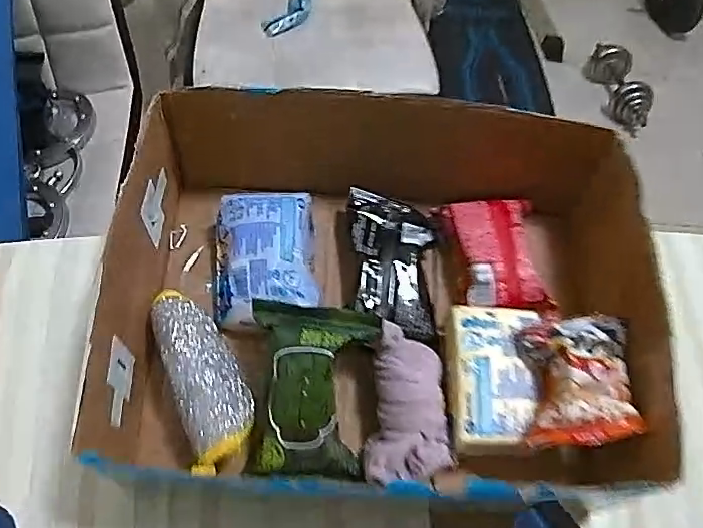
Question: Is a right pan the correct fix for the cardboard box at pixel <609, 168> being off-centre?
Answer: yes

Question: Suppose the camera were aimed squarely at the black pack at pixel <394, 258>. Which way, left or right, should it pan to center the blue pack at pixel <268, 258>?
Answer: left

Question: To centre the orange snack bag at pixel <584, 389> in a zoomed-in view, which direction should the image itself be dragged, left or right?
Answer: left

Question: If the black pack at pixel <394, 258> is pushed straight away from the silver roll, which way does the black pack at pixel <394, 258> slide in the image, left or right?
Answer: right

